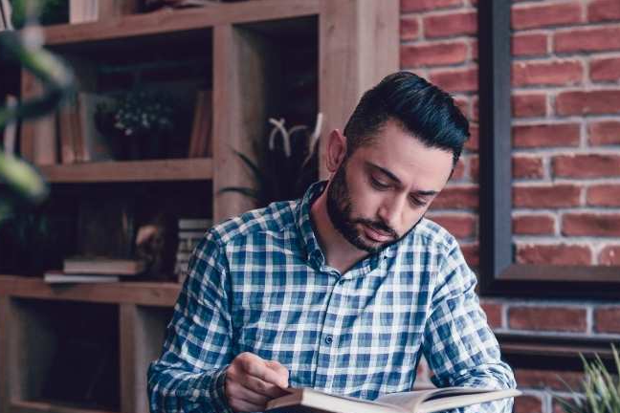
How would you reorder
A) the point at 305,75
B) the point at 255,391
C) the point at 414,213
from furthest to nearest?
the point at 305,75, the point at 414,213, the point at 255,391

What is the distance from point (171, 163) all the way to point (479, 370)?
130 centimetres

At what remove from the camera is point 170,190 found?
2885mm

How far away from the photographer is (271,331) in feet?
5.55

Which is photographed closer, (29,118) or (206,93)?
(29,118)

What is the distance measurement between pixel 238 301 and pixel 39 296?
1280 mm

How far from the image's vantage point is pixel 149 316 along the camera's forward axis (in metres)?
2.64

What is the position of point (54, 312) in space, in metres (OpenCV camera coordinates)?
(-0.92, 0.38, 3.03)

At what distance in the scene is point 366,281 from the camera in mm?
1726

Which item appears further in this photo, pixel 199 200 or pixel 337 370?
pixel 199 200

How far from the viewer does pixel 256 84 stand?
2591mm

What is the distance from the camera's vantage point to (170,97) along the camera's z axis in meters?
2.84

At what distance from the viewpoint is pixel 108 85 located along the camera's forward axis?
3.04m

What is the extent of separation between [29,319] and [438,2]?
1.74 metres

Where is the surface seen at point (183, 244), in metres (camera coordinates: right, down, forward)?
(-0.39, 0.12, 2.60)

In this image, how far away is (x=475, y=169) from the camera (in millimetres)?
2423

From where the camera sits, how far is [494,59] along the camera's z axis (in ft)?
7.78

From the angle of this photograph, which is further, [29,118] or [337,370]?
[337,370]

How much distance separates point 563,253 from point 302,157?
2.58 ft

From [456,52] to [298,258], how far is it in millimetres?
1029

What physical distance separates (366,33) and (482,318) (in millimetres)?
933

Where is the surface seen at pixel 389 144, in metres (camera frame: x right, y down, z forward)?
(0.15, -0.12, 1.60)

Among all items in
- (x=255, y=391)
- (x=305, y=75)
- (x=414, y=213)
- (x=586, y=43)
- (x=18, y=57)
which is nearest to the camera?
(x=18, y=57)
